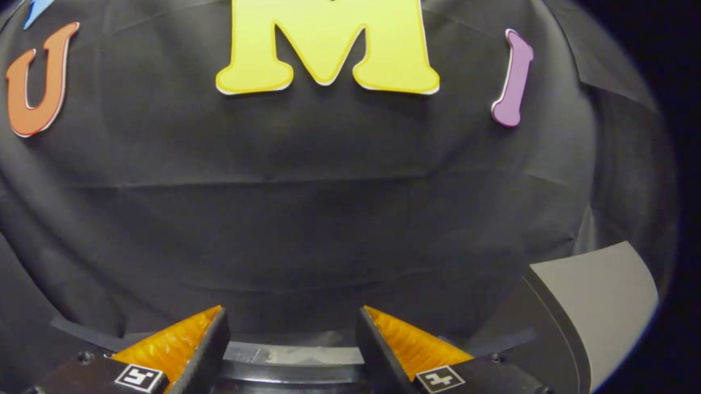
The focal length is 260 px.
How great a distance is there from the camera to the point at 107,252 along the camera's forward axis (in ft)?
1.330

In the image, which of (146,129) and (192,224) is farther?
(192,224)

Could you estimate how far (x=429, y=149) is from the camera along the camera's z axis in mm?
467

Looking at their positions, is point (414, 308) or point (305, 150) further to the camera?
point (414, 308)

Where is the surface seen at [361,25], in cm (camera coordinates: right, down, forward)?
(3.7, -31.1, 32.1)

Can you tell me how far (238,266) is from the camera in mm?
511

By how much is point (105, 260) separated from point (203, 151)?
468 mm

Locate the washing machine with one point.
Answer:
[290, 383]

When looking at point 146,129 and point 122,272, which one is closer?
point 146,129

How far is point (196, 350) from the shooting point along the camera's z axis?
7.9cm

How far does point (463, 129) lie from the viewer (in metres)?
0.464

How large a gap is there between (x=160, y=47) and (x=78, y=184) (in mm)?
370

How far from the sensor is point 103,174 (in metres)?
0.322

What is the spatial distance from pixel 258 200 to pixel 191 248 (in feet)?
0.677

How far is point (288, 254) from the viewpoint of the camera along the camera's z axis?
1.695 ft

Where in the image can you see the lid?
[588, 306]

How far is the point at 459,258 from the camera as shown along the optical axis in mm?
658

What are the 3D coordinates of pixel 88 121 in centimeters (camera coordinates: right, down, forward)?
(-46.3, -18.1, 26.4)

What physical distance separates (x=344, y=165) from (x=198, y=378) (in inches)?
15.96
